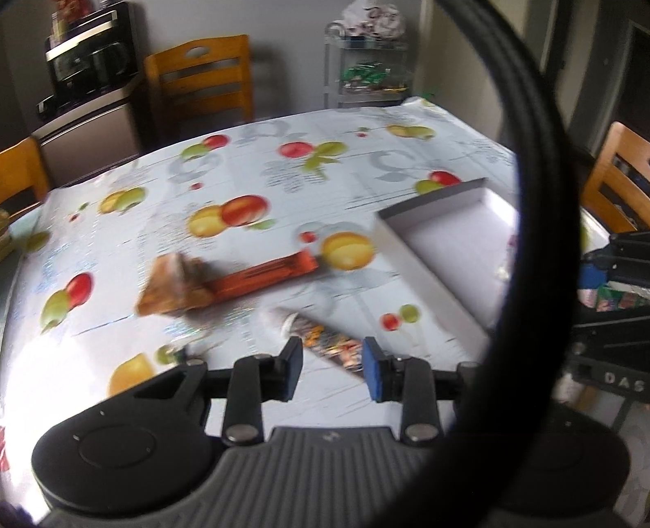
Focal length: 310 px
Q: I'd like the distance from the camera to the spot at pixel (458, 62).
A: That's 156.1 cm.
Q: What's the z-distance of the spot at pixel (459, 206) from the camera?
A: The camera is 34.6 cm from the spot at pixel (459, 206).
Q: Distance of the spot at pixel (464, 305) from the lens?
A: Depth: 25.8 cm.
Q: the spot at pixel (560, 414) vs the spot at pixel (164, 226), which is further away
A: The spot at pixel (164, 226) is more distant.
